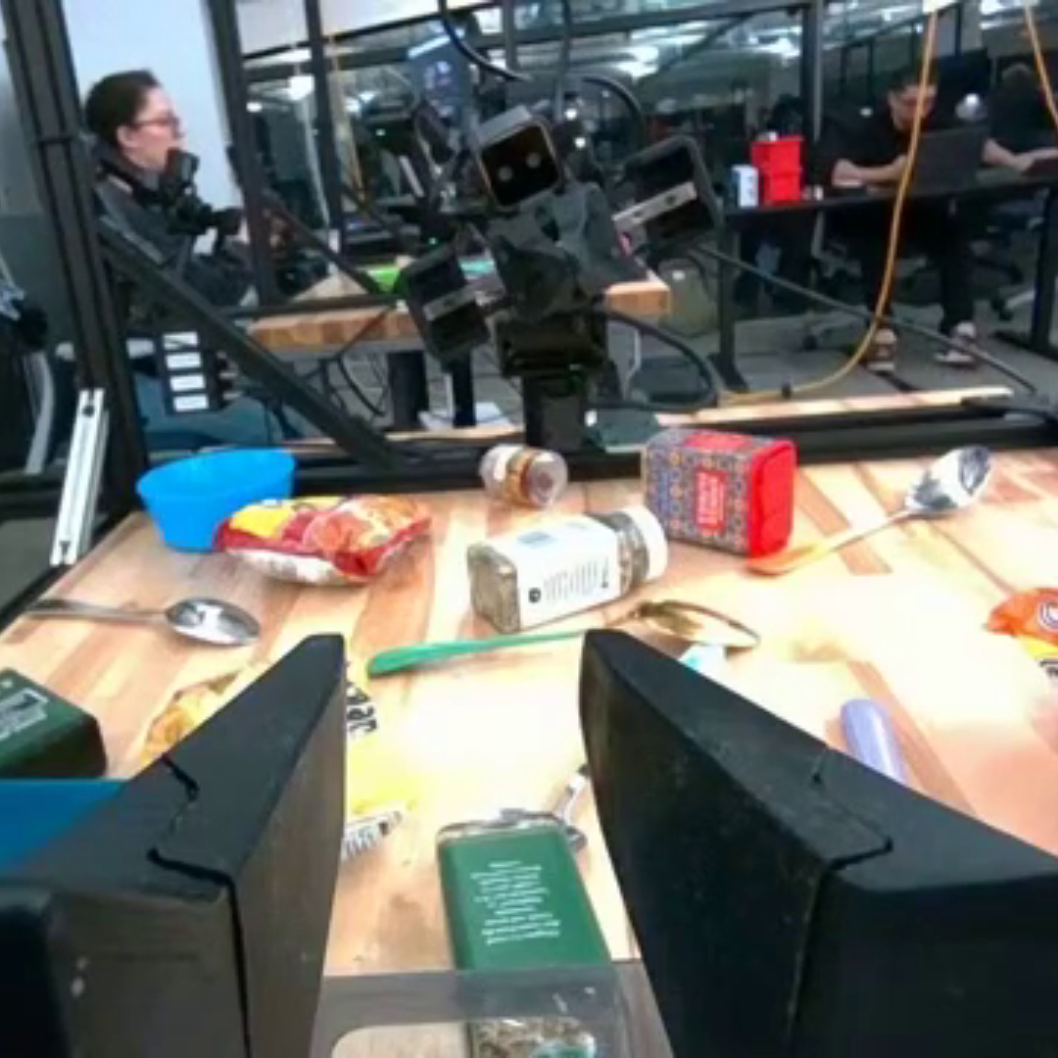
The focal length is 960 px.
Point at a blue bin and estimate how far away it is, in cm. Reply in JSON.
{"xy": [180, 495], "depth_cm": 74.1}
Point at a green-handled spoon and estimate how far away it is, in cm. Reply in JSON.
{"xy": [677, 618], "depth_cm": 48.7}
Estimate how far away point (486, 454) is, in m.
0.776
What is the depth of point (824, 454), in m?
0.729
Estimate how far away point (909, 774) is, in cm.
37.6
